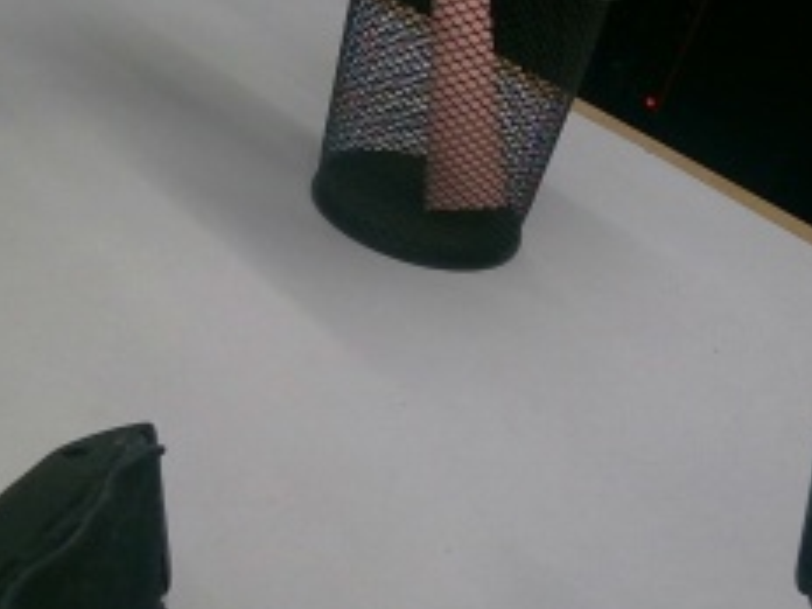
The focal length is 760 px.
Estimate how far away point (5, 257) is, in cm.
21.2
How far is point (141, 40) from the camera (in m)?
0.36
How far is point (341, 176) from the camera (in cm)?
26.5
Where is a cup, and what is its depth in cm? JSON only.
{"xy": [379, 148], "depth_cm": 24.9}
